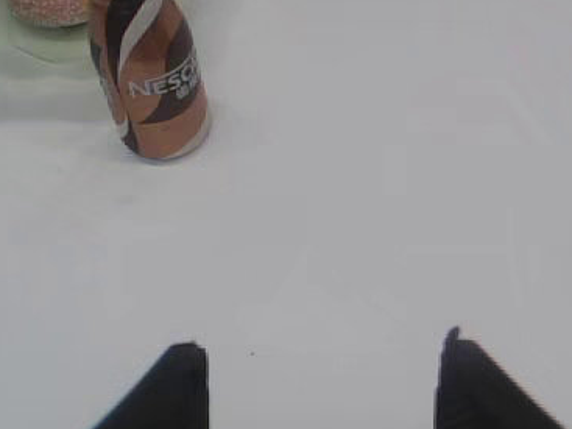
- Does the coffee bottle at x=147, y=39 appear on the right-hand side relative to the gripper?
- no
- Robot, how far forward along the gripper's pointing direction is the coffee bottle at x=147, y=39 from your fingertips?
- The coffee bottle at x=147, y=39 is 31 cm ahead.
